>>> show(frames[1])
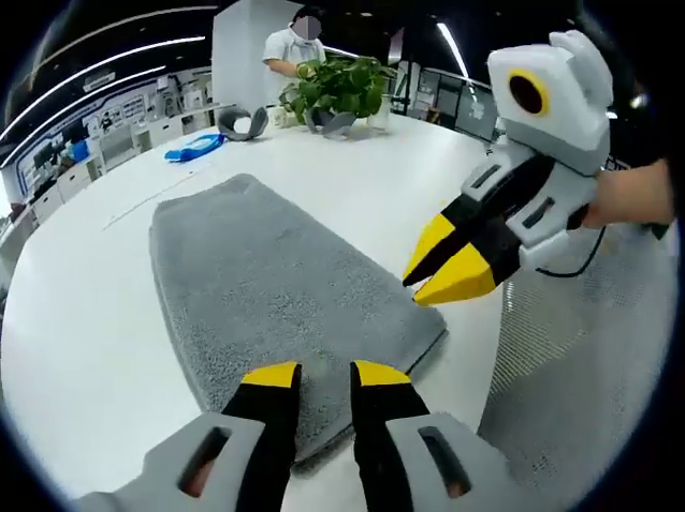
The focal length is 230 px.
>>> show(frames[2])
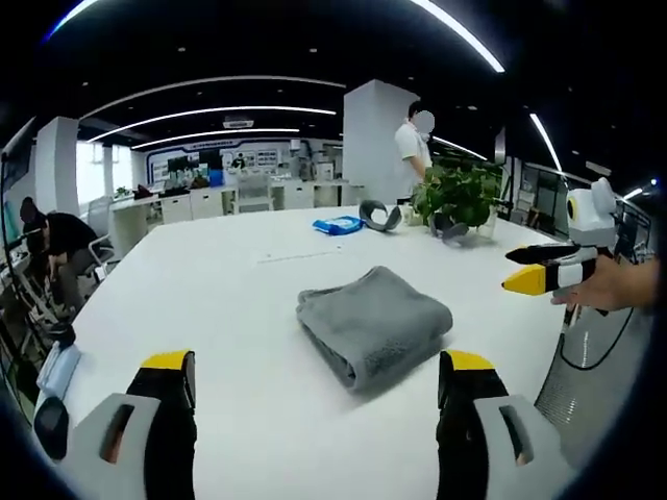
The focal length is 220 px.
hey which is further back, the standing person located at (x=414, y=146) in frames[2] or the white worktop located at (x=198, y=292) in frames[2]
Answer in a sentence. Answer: My answer is the standing person.
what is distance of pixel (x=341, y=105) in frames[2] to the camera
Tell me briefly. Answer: About 456.2 centimetres.
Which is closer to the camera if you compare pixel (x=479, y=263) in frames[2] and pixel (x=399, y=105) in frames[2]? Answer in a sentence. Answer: That's pixel (x=479, y=263) in frames[2].
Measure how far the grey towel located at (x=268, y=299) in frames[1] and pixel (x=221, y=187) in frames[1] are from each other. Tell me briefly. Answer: Estimated: 25.8 centimetres.
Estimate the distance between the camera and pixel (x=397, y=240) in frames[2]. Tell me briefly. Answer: 71.7 centimetres from the camera.
